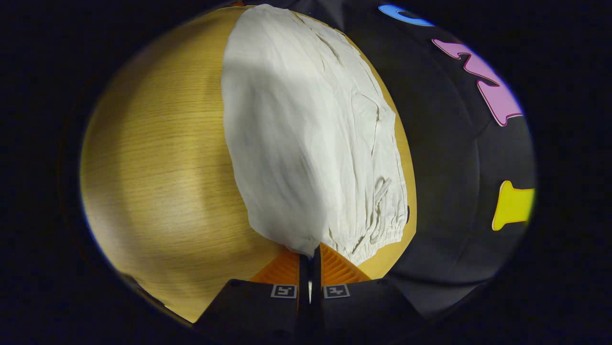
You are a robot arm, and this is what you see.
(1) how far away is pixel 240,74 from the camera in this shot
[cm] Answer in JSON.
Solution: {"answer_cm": 9}
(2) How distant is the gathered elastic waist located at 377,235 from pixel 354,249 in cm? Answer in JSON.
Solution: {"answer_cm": 5}
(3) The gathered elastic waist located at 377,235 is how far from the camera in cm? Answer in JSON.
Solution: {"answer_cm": 19}
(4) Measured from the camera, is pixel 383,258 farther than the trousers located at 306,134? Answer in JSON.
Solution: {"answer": true}
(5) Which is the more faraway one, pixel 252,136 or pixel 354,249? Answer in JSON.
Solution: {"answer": "pixel 354,249"}
